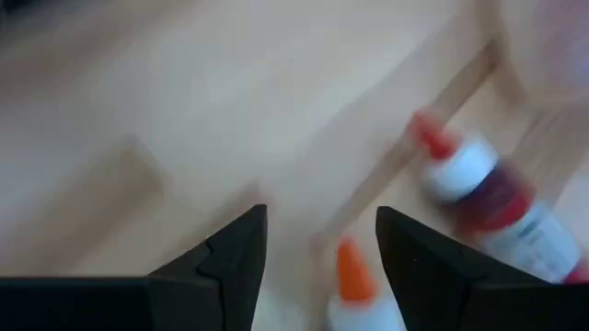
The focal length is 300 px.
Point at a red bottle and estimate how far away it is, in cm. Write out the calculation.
Location: (510, 224)
Edges: (463, 233), (520, 178)
Size in the image = √((520 − 463)² + (233 − 178)²) = 79 px
Real size ≈ 3.6 cm
Depth = focal length × real size ÷ size in the image = 300 × 3.6 ÷ 79 = 13.7 cm
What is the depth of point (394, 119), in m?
0.16
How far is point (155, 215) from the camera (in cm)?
11.3
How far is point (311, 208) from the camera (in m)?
0.13
